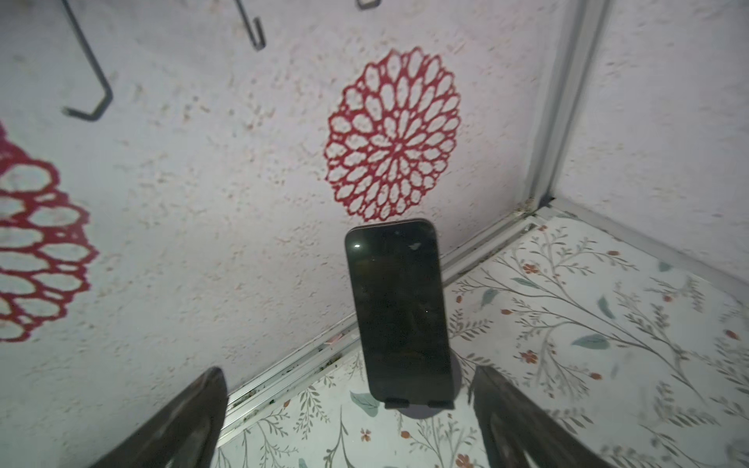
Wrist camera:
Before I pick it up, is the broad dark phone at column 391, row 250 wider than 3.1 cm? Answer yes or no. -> yes
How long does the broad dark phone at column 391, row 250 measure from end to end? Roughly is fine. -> around 15 cm
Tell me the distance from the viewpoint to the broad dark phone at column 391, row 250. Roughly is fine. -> around 20 cm
